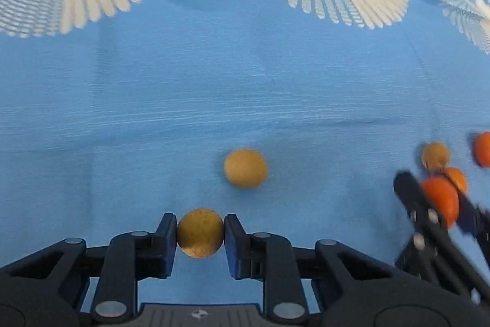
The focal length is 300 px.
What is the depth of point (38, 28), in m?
0.226
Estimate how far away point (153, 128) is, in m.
0.205
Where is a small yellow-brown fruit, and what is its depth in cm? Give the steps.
Location: (200, 231)
Endpoints: (200, 208), (200, 258)
Size in pixels = 258 − 208 = 50 px
Real size ≈ 2.3 cm
Depth = focal length × real size / size in pixels = 300 × 2.3 / 50 = 13.8 cm
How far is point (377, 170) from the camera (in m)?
0.205
